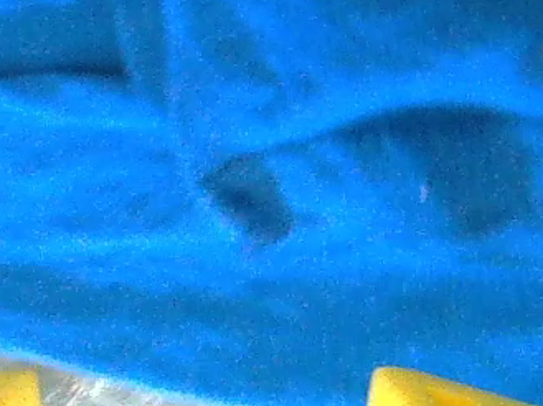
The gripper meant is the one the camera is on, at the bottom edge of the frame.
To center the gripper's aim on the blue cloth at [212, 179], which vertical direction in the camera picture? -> up
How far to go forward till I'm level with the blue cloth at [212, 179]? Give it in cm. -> 4.2
